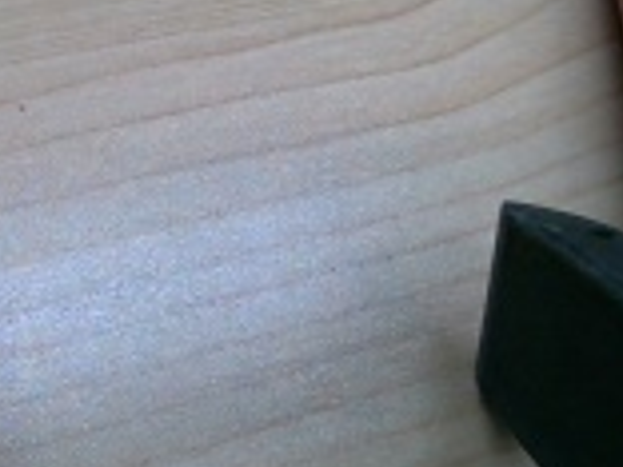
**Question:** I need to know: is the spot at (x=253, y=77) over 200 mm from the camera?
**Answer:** No

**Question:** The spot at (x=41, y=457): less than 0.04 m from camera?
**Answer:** No

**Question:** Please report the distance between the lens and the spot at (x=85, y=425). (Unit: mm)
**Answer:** Roughly 100 mm

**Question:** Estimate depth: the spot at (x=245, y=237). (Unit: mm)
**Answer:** Roughly 117 mm

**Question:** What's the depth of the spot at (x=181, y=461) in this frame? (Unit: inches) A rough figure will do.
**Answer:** Roughly 4 in

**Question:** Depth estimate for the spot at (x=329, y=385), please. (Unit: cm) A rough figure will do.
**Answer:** Roughly 11 cm

